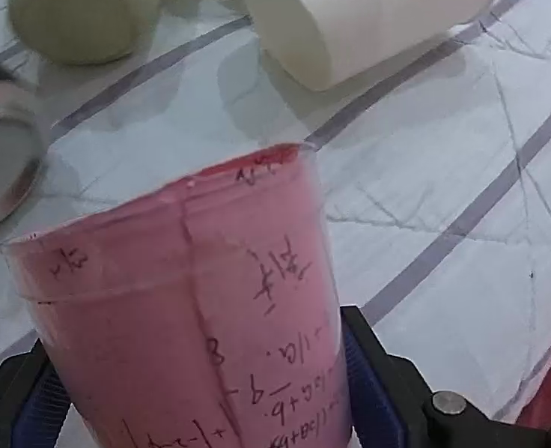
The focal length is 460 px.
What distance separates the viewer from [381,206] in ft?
0.529

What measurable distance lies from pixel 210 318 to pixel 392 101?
0.137 meters

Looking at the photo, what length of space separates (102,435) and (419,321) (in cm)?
10.6

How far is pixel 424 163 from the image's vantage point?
16.9 centimetres

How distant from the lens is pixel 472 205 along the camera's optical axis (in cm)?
16.4

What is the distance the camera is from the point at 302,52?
0.158m

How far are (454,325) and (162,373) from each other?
11.1cm

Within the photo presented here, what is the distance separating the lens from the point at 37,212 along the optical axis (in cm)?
15.4

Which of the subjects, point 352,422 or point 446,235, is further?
point 446,235

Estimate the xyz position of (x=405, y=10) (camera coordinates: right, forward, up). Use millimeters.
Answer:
(49, 148, 74)

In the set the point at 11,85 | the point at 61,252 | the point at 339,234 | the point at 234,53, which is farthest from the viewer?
the point at 234,53

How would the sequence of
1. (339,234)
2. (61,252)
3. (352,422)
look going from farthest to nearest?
(339,234) > (352,422) > (61,252)

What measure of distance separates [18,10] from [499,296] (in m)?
0.207

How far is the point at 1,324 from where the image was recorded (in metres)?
0.137

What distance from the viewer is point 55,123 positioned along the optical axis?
6.63 inches

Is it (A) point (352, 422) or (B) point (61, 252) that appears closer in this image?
(B) point (61, 252)

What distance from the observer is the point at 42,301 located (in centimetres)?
7.3

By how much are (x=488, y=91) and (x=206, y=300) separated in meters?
0.172

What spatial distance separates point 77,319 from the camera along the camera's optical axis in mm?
71

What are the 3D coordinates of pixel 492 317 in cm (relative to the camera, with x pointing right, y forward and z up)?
(7.9, 15.1, -3.4)

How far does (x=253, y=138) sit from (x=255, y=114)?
1.1 cm

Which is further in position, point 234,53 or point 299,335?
point 234,53

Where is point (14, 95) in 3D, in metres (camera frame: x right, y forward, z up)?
(-0.079, 0.122, 0.039)
